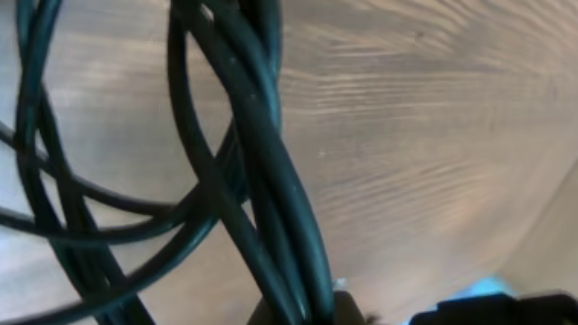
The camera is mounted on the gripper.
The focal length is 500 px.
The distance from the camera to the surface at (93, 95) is 0.18 metres.
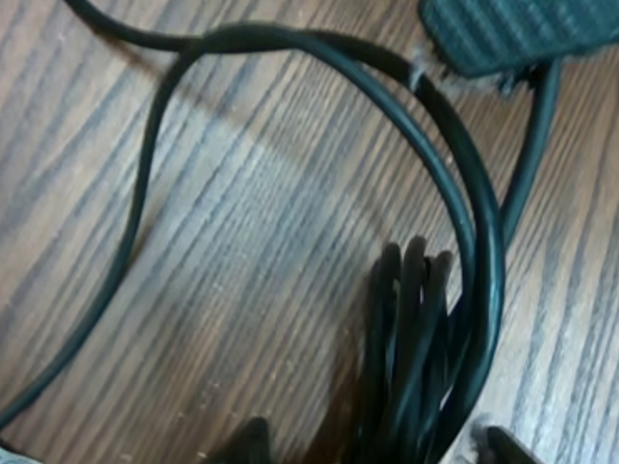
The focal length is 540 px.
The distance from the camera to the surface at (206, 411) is 0.18 metres.
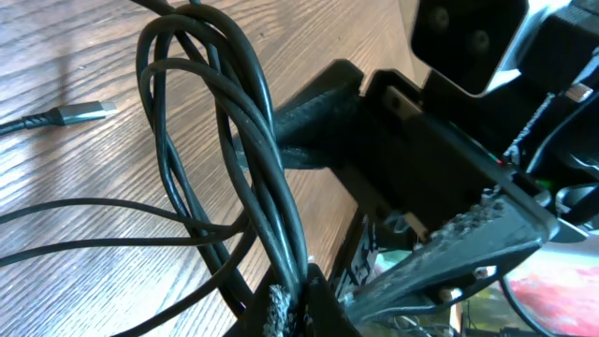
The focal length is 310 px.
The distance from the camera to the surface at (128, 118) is 0.21 metres.
